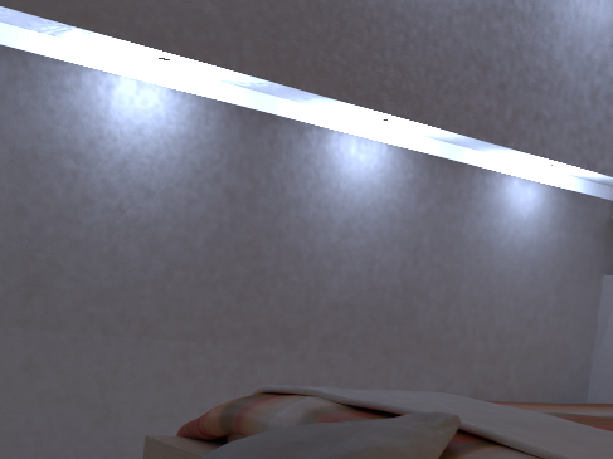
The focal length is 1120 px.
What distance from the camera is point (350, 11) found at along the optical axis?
394 cm

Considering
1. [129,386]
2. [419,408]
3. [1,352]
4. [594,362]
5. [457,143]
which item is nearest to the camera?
[419,408]

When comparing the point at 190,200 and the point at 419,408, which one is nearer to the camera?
the point at 419,408

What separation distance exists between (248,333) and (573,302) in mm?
1816

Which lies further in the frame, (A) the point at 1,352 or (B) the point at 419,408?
(A) the point at 1,352

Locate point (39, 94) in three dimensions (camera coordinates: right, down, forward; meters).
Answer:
(-0.80, -0.40, 3.51)

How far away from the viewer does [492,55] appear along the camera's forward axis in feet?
14.4

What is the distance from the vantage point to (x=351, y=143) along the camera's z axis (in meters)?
4.25

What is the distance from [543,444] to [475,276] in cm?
279

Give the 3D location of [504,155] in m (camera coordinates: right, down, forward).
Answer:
(0.83, -0.31, 4.68)

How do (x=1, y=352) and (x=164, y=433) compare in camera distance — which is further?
(x=164, y=433)

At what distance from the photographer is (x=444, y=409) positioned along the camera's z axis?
2.30 meters

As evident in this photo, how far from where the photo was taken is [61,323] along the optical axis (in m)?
3.58

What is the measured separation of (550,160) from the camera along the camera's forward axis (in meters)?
4.63

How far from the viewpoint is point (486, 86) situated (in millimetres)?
4362

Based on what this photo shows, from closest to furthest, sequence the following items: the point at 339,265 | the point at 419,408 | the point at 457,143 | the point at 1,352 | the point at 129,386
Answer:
the point at 419,408 < the point at 1,352 < the point at 129,386 < the point at 339,265 < the point at 457,143

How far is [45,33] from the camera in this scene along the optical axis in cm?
350

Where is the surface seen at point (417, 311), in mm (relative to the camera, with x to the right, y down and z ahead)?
(449, 331, 4501)

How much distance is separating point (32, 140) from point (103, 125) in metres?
0.24

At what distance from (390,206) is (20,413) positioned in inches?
64.2

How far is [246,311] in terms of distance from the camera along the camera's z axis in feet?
13.1

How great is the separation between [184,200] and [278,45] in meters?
0.60

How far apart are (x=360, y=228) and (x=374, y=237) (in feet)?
0.26
